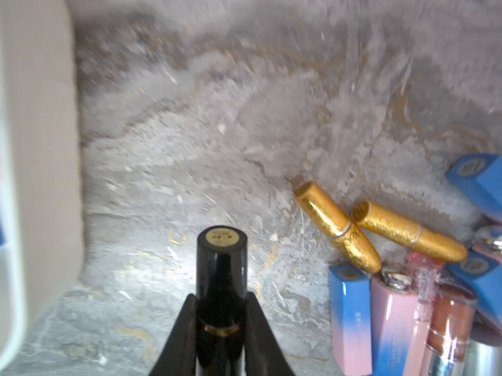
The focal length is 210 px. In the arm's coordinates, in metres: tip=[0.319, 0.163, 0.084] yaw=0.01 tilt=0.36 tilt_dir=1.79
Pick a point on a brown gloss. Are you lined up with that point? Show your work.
Brown gloss: at (456, 299)
Spot straight below the gripper: (223, 305)
Gap right in the picture ~ 0.157 m
Gap up in the picture ~ -0.026 m (measured in the arm's xy plane; from this camera angle, the point appears above the landing spot)
Picture right, in the arm's axes = (cos(yaw), sin(yaw)) = (cos(0.01), sin(0.01)) = (1.000, 0.010)
Picture up, in the arm's axes = (-sin(yaw), cos(yaw)) = (-0.010, 1.000)
Move = gap right * picture right + gap up * picture up = 0.157 * (1.000, 0.010) + (-0.026) * (-0.010, 1.000) = (0.157, -0.024) m
Goal = tip + move = (0.319, 0.163) + (0.157, -0.024) = (0.476, 0.139) m
Length of the move = sqrt(0.157**2 + (-0.024)**2) = 0.159 m
Lined up (within 0.02 m)? 0.159 >= 0.02, so no
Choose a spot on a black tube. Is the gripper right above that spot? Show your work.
Black tube: at (222, 240)
Spot straight below the gripper: (223, 305)
Gap right in the picture ~ 0.000 m
Gap up in the picture ~ 0.032 m
Picture right, in the arm's axes = (cos(yaw), sin(yaw)) = (cos(0.01), sin(0.01)) = (1.000, 0.010)
Picture up, in the arm's axes = (-sin(yaw), cos(yaw)) = (-0.010, 1.000)
Move = gap right * picture right + gap up * picture up = 0.000 * (1.000, 0.010) + 0.032 * (-0.010, 1.000) = (0.000, 0.032) m
Goal = tip + move = (0.319, 0.163) + (0.000, 0.032) = (0.319, 0.195) m
Length of the move = sqrt(0.000**2 + 0.032**2) = 0.032 m
Lined up (within 0.02 m)? 0.032 >= 0.02, so no
